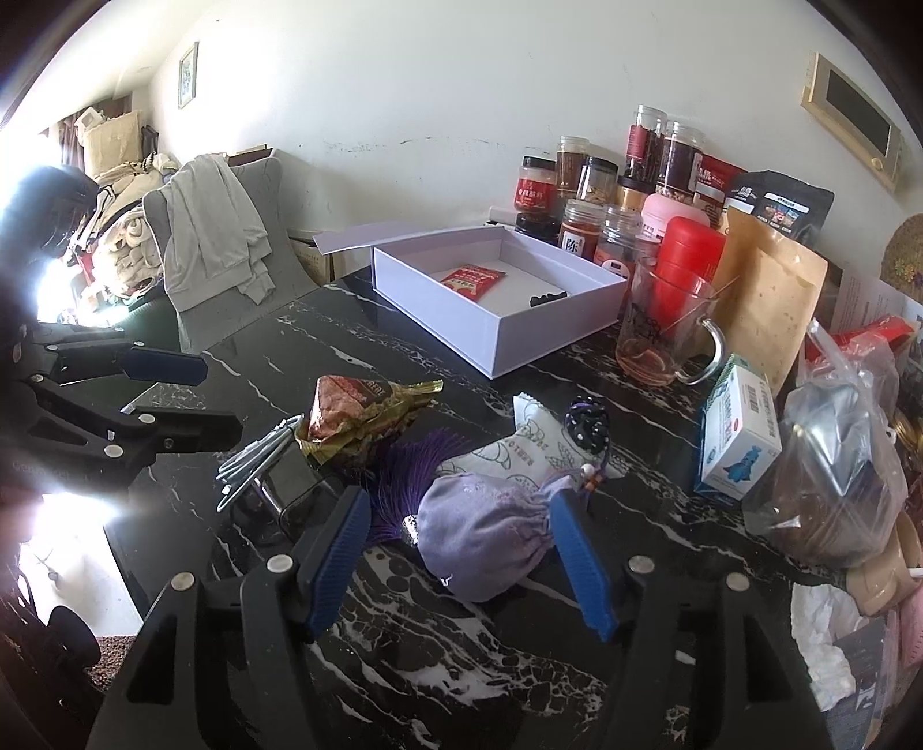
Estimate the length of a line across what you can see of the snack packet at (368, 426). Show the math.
Real size ≈ 4.8 cm
Edges: (367, 458), (370, 380)
Size in pixels = √((370 - 367)² + (458 - 380)²) = 78 px
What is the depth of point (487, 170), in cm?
62.7
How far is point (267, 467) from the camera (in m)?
0.182
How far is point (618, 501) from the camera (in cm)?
22.3
